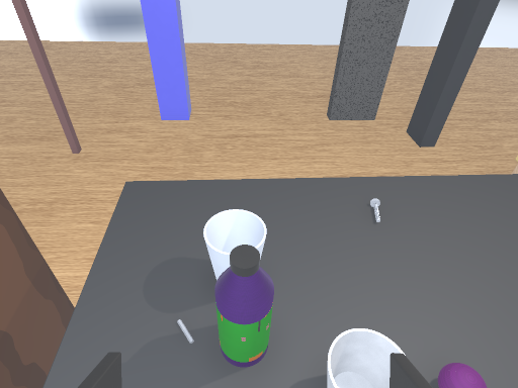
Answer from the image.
* **end effector approach distance the bottle (millimetres):** 194
* **the cup at [360, 360] along-axis distance ahead of gripper (millimetres):** 253
* **the driver bit left-right offset from the fingertips (millimetres; count left as positive):** +96
* **lateral and vertical end effector move to the ball (millimetres; positive means left and up):** -228, -144
* **the cup at [360, 360] left or right of hand:** right
* **fingers to the driver bit forward along the approach axis (millimetres):** 300
